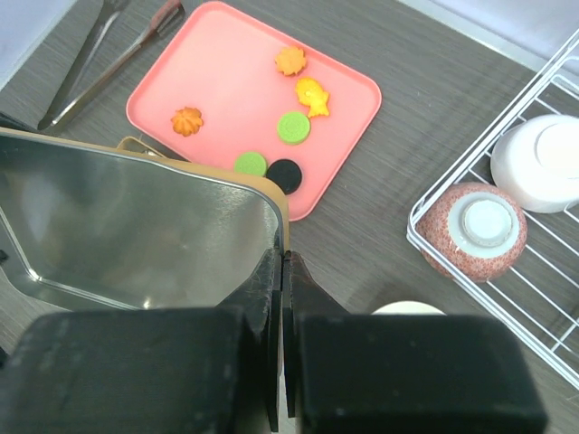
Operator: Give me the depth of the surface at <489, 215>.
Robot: It's about 35.1 cm away.
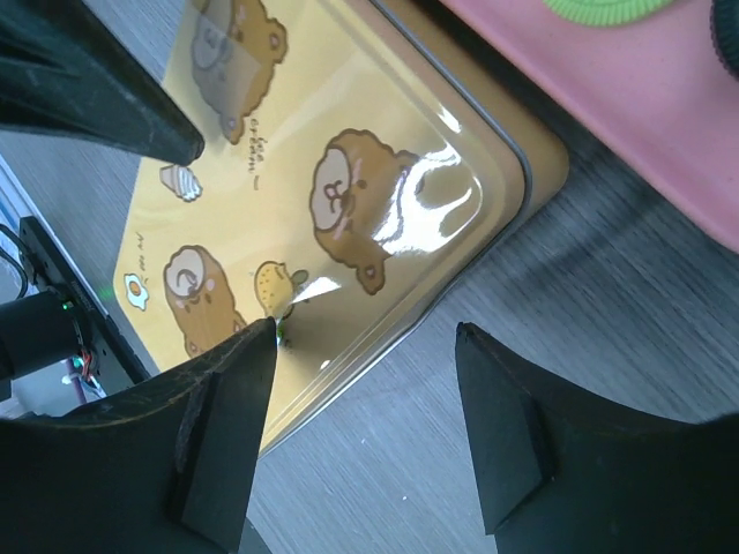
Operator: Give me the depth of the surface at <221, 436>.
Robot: It's about 9.7 cm away.
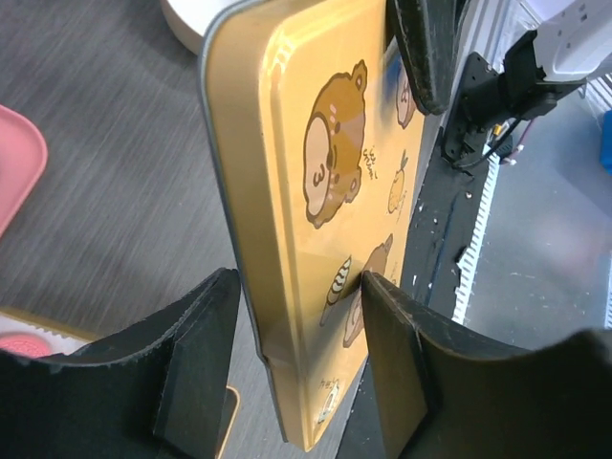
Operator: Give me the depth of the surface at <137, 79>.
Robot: It's about 34.0 cm away.
